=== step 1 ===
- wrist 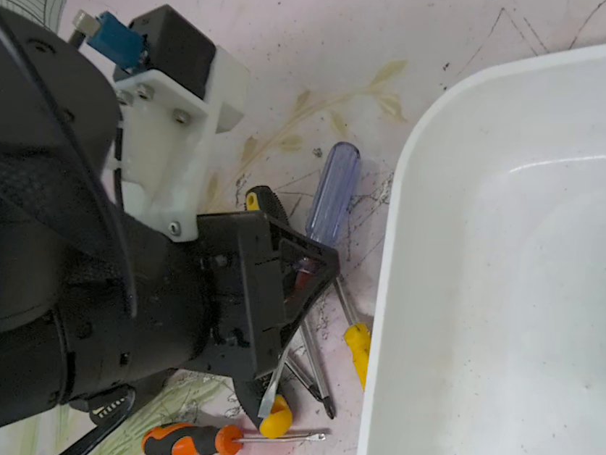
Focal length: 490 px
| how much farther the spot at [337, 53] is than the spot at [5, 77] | 9.1 inches |
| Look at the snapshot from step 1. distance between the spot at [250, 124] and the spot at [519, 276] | 10.0 inches |
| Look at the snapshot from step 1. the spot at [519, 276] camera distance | 9.3 inches |
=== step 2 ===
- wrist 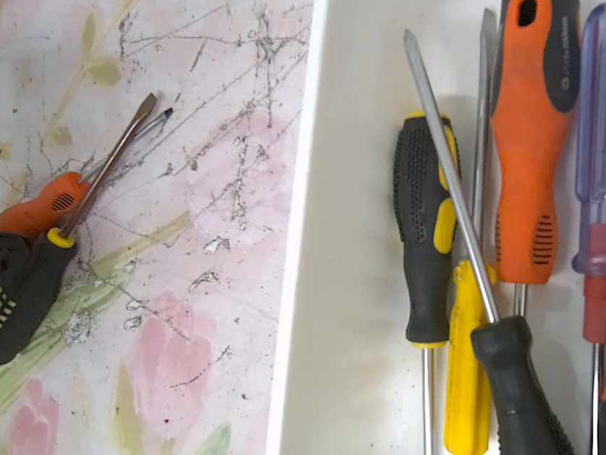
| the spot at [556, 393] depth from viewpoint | 6.4 inches |
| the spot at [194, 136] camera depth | 11.5 inches |
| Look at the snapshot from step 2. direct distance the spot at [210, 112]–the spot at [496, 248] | 7.0 inches |
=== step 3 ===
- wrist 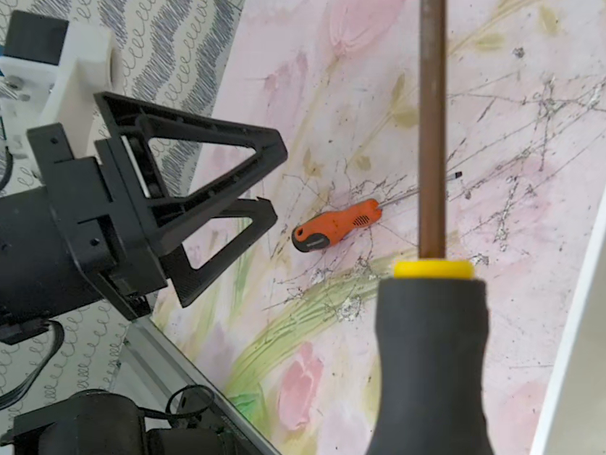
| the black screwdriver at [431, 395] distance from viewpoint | 2.6 inches |
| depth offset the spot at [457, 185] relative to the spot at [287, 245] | -5.7 inches |
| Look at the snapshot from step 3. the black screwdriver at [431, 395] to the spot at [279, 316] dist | 15.3 inches |
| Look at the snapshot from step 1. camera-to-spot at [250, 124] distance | 16.5 inches |
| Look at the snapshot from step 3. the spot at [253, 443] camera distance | 17.0 inches |
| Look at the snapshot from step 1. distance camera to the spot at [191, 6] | 20.2 inches |
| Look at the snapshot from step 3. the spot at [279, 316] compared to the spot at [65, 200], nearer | the spot at [65, 200] |
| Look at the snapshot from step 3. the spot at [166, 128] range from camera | 10.0 inches |
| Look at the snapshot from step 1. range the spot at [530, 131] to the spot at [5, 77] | 7.9 inches |
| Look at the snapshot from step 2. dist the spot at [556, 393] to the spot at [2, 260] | 11.5 inches |
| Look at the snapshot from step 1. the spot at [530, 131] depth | 9.0 inches |
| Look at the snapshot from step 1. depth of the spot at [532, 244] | 9.3 inches |
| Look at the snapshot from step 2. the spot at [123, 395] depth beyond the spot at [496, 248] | 5.4 inches |
